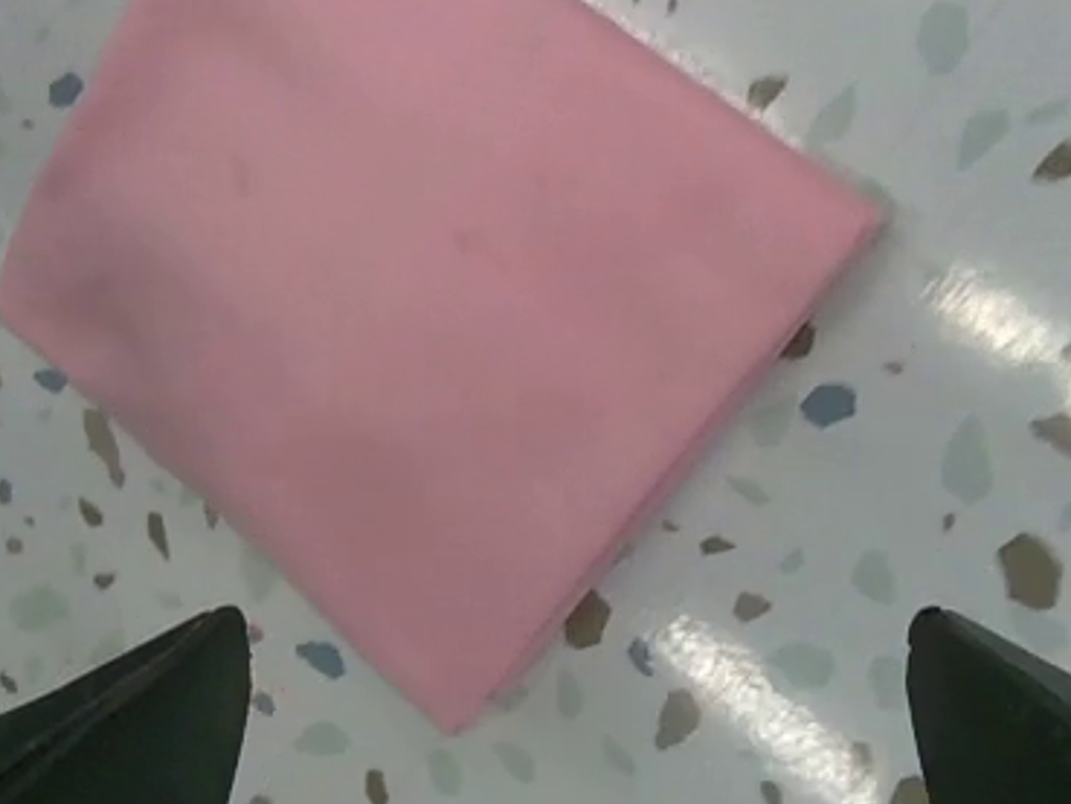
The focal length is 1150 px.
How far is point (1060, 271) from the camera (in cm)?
30.2
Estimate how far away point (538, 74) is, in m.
0.344
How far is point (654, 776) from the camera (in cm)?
35.2
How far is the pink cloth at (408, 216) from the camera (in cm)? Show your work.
Physical size ≈ 20.2 cm
Edges: (199, 489), (574, 0)
Size in the image = sqrt((574 - 199)^2 + (489 - 0)^2) = 616 px
Depth = focal length * physical size / size in the image = 1150 * 20.2 / 616 = 37.7 cm
